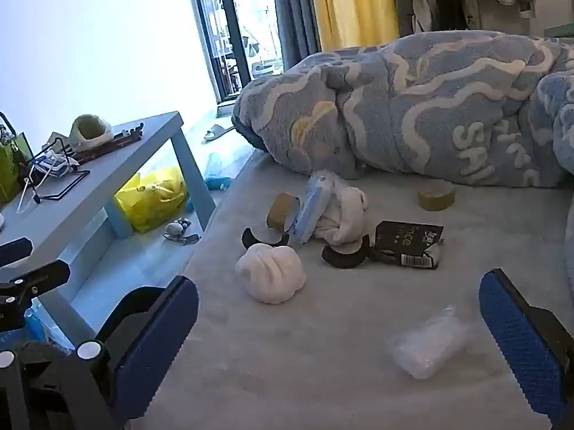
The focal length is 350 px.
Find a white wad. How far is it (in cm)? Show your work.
Location: (272, 274)
Edge pixels: (249, 247), (293, 295)
Size in pixels = sqrt((293 - 249)^2 + (295 - 247)^2) = 65 px
Real size ≈ 5.9 cm
Depth = focal length * real size / size in pixels = 350 * 5.9 / 65 = 31.8 cm
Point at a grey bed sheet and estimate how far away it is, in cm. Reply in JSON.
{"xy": [328, 393], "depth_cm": 22.0}
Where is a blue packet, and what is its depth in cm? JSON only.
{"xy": [311, 208], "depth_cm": 36.7}
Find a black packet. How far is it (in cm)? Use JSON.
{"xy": [407, 243], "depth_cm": 34.3}
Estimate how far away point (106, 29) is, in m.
1.267
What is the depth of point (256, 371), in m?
0.240
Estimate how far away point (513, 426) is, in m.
0.168
